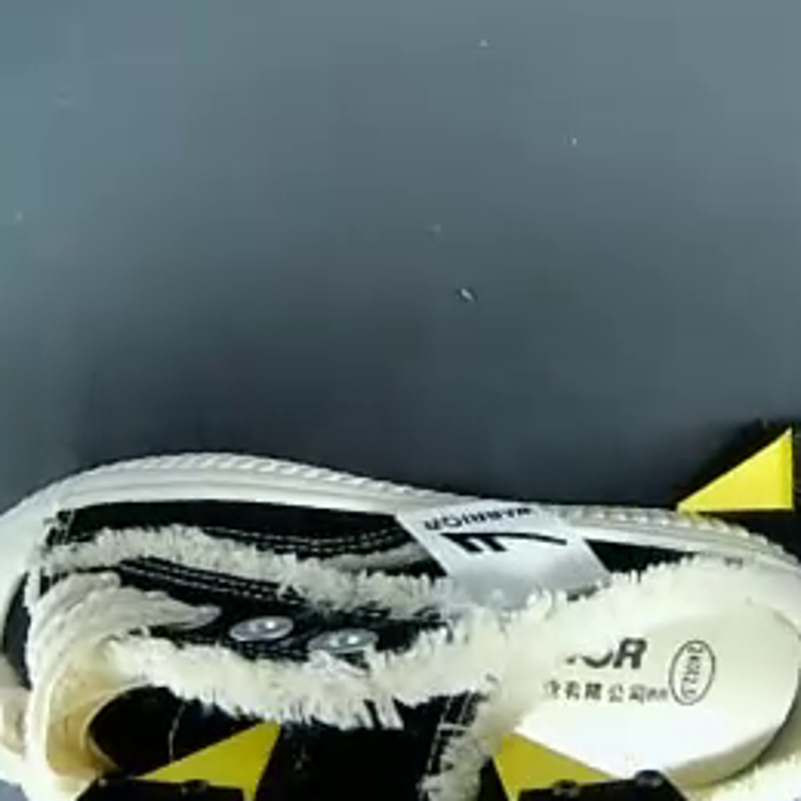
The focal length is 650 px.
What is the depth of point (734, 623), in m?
0.140
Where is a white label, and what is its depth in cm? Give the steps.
Position in the image: (506, 552)
Edge pixels: (429, 554), (593, 554)
Apparent size = 593 - 429 = 164 px
True size ≈ 3.4 cm
Depth = focal length × true size / apparent size = 650 × 3.4 / 164 = 13.5 cm
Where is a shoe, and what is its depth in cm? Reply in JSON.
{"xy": [244, 599], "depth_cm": 12.7}
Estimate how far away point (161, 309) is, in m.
0.198
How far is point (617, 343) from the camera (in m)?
0.170
